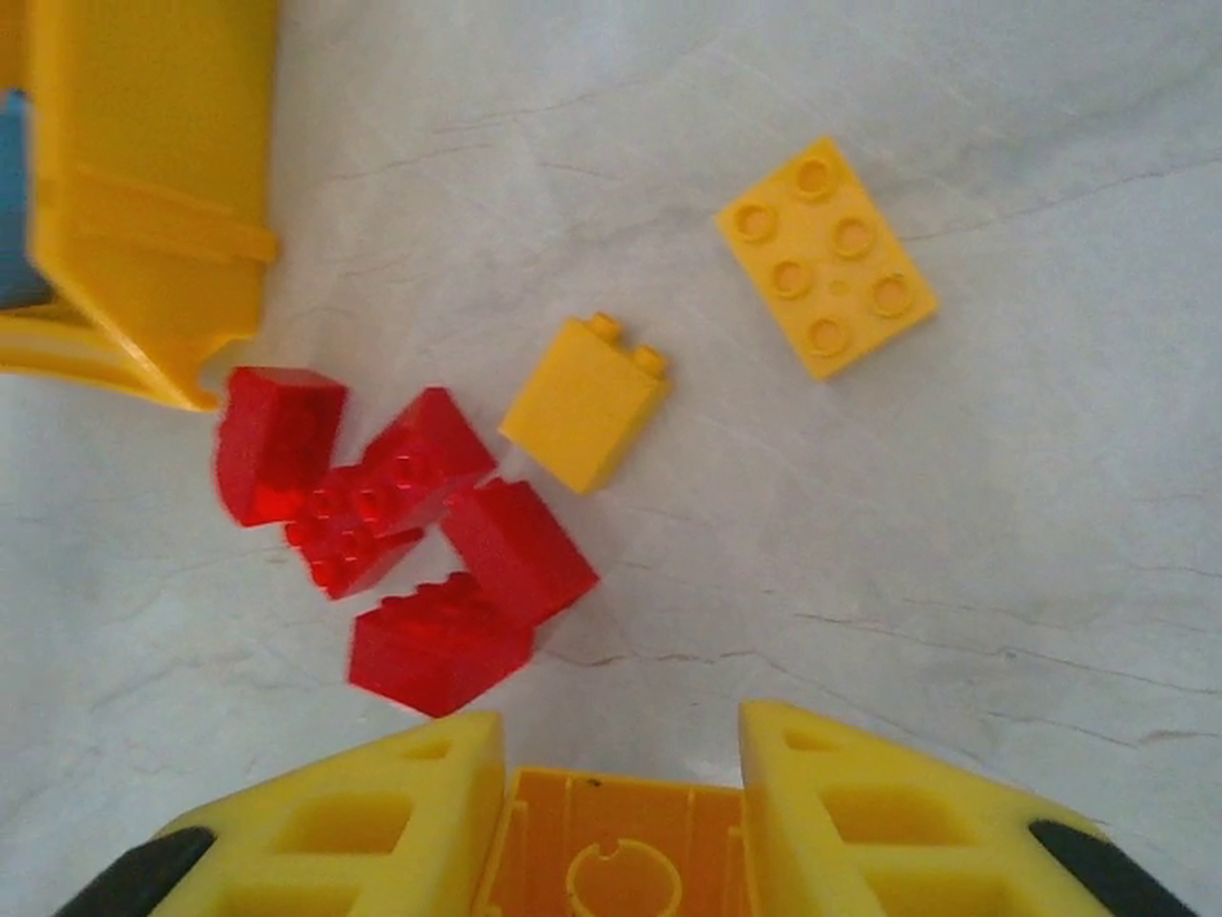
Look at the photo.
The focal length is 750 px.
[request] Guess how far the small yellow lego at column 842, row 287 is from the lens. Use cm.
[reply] 17 centimetres
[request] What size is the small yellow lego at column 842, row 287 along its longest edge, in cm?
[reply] 5 centimetres
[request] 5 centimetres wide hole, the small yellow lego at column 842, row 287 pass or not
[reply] Yes
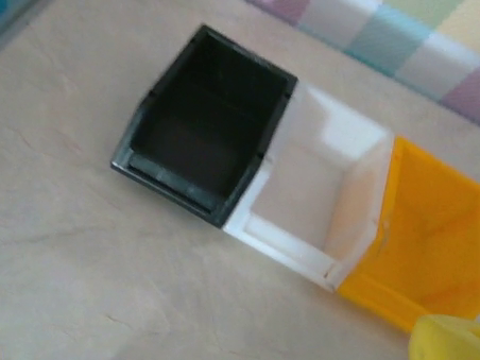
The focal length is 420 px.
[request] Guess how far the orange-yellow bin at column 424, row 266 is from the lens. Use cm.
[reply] 47 centimetres
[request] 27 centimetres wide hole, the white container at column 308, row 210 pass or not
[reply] Yes
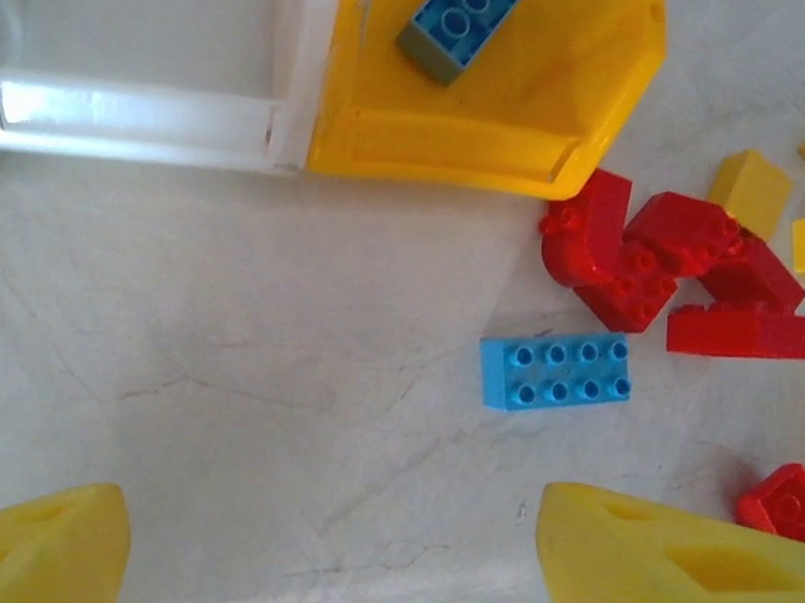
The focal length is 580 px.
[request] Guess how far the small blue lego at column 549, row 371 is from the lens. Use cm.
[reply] 25 centimetres
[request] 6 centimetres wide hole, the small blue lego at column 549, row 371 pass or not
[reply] Yes
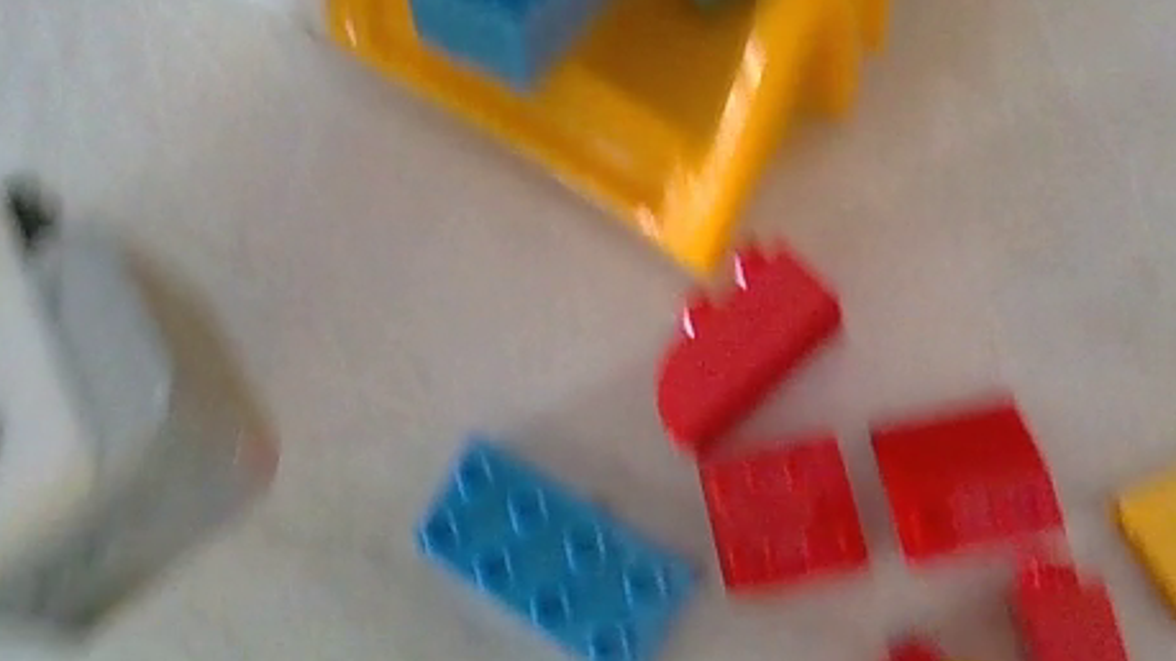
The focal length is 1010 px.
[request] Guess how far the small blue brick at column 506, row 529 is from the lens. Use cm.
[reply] 24 centimetres
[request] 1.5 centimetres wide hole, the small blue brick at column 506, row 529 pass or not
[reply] No
